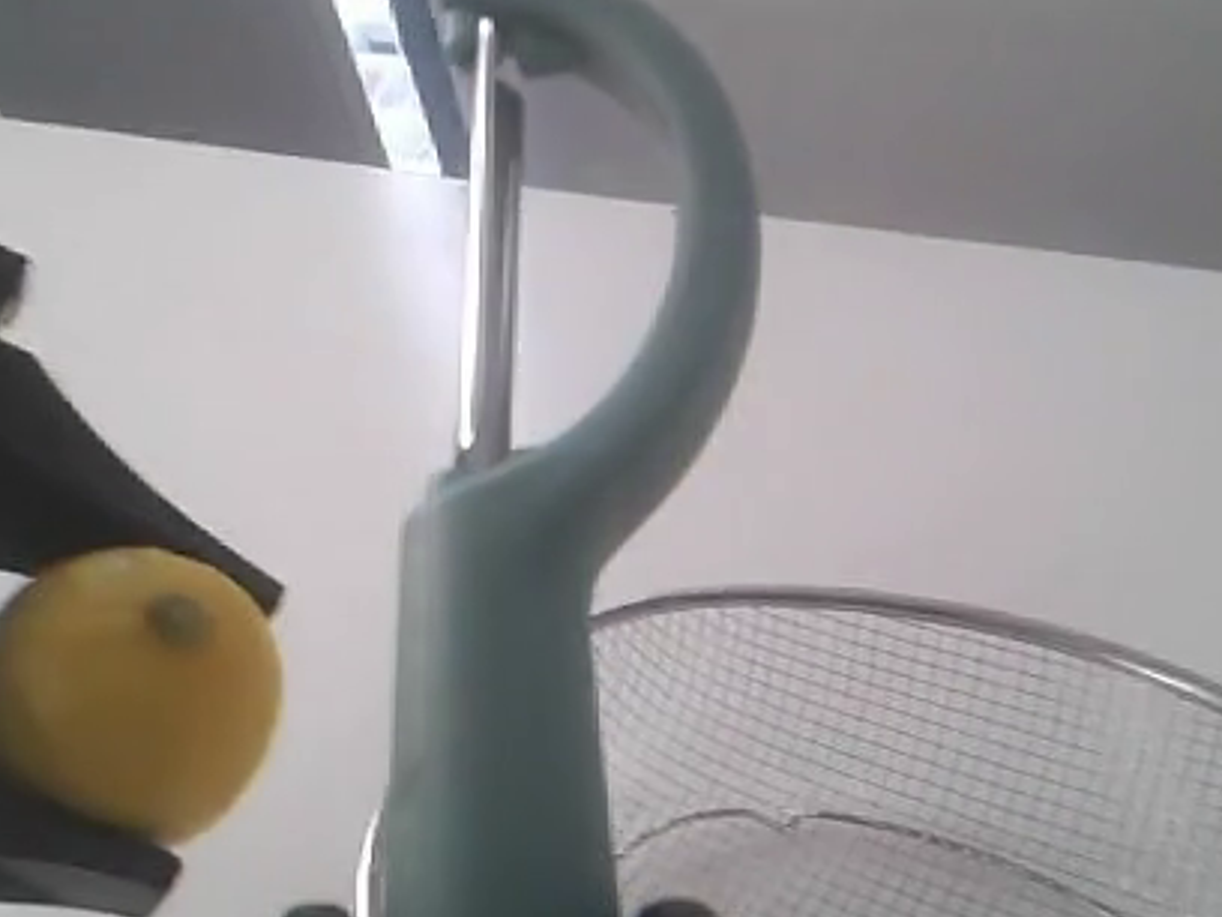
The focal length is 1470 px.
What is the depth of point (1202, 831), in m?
0.413
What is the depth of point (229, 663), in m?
0.278
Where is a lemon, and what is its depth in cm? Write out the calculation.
Position in the image: (124, 687)
Edges: (72, 807), (185, 559)
Size in pixels = √((185 − 72)² + (807 − 559)²) = 273 px
Real size ≈ 5.2 cm
Distance from the camera = focal length × real size ÷ size in pixels = 1470 × 5.2 ÷ 273 = 28.0 cm
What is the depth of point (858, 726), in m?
0.472
